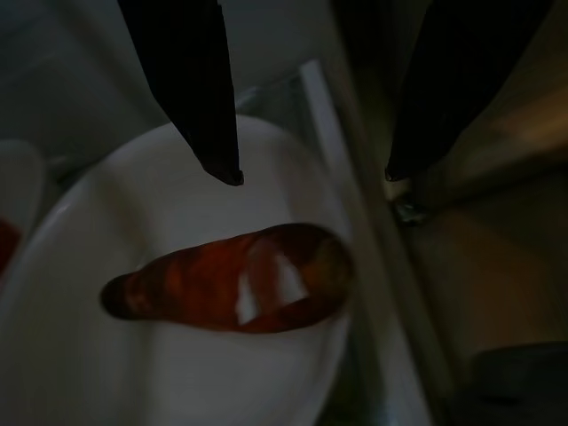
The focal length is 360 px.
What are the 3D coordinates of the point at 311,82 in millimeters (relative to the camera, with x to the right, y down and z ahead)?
(20, -91, 261)

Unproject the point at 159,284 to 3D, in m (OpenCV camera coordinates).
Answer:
(-0.059, 0.036, 0.170)

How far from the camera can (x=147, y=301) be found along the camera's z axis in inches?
6.77

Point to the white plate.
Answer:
[106,373]

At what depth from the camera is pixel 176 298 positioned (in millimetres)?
163

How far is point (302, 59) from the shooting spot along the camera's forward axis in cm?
26.4

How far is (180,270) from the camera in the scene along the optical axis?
165mm

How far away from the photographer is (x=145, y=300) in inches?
6.80

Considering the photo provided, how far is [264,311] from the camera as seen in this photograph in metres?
0.128

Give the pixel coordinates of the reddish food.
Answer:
[231, 279]

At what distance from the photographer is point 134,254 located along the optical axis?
21.8 centimetres

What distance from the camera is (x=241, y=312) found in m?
0.135

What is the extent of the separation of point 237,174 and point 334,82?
18.9 centimetres
